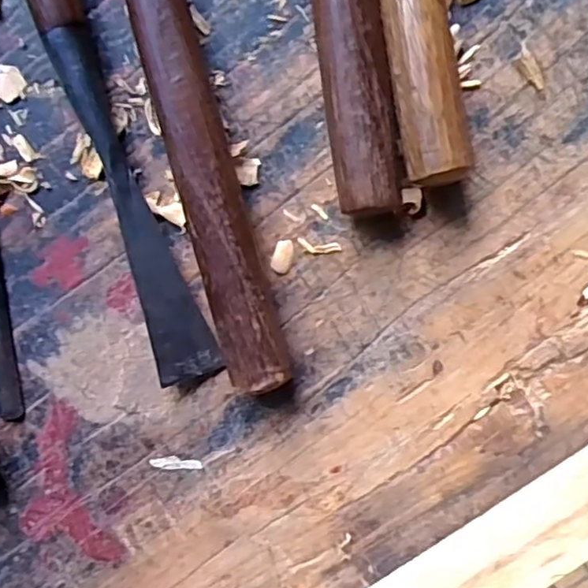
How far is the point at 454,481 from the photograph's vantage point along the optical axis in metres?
0.203

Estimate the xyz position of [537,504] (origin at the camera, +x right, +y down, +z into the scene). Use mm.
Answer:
(72, 63, 191)

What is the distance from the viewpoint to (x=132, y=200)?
0.185 metres

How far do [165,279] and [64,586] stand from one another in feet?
0.361

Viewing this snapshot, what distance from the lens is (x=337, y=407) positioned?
20.0 cm

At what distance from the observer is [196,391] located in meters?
0.198

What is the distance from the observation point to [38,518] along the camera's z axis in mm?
203

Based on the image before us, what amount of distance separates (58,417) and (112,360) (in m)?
0.026

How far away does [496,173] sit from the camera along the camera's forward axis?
19.2 cm

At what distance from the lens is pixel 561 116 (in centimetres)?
19.0

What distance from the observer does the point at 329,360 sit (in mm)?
198

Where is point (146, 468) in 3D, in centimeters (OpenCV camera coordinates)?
(-4.8, 5.6, 20.1)

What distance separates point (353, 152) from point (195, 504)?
0.121 metres

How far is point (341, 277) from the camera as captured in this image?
0.639 feet

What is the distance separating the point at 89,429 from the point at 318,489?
0.076 m

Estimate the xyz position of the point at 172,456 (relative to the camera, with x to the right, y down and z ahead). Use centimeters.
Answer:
(-3.9, 5.3, 20.1)

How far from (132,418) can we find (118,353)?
0.021 m
